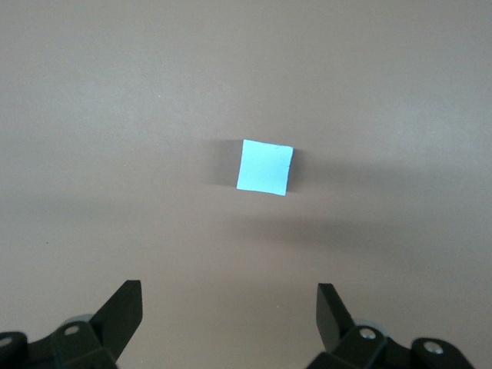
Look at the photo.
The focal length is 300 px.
The up/down move of the end effector in its own frame that lines it up with the sky-blue block is 7.6cm up.
The approach depth from the fingertips to the sky-blue block is about 19.3cm.
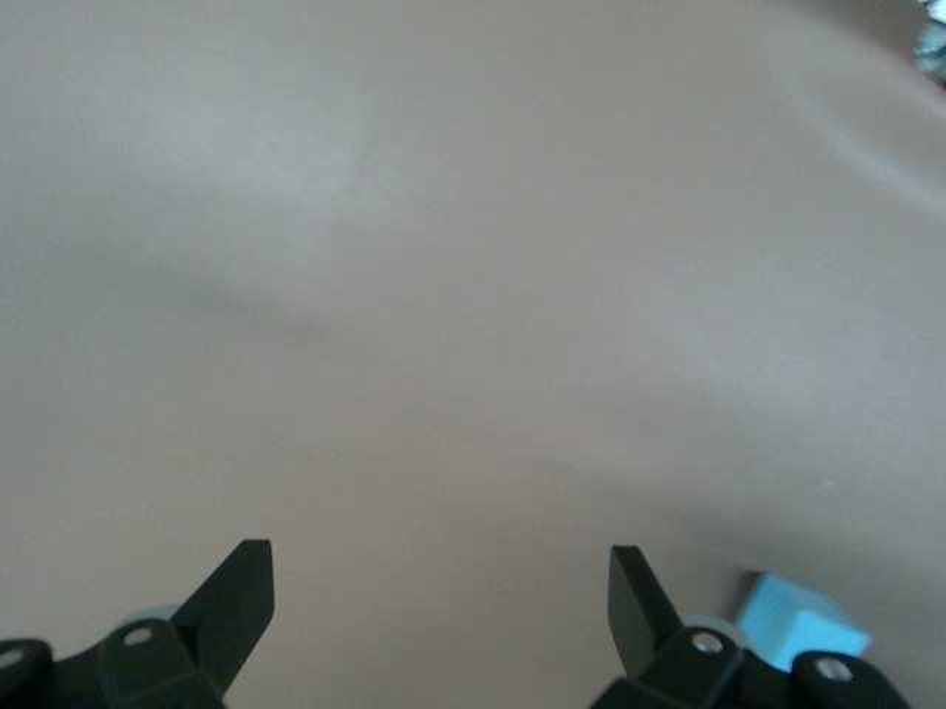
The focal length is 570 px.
The up/down move of the end effector in its own frame that lines it up with the blue block is 17.0cm down.
The approach depth from the fingertips to the blue block is about 27.8cm.
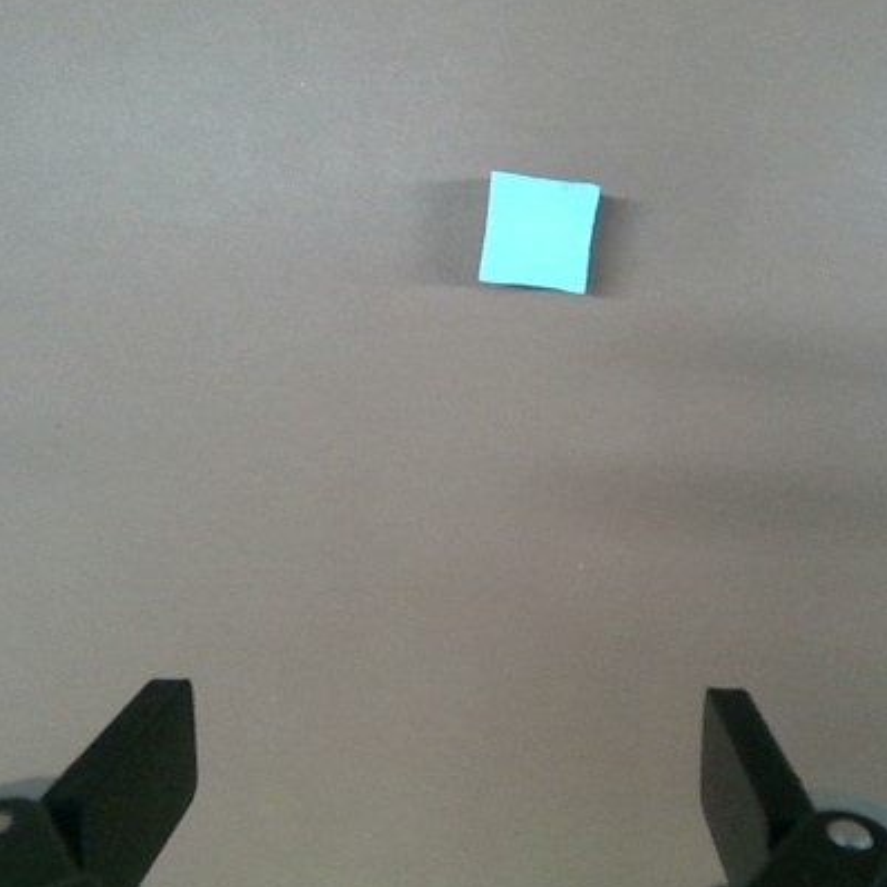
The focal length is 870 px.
The up/down move of the end effector in its own frame that lines it up with the sky-blue block is 14.0cm up.
The approach depth from the fingertips to the sky-blue block is about 31.6cm.
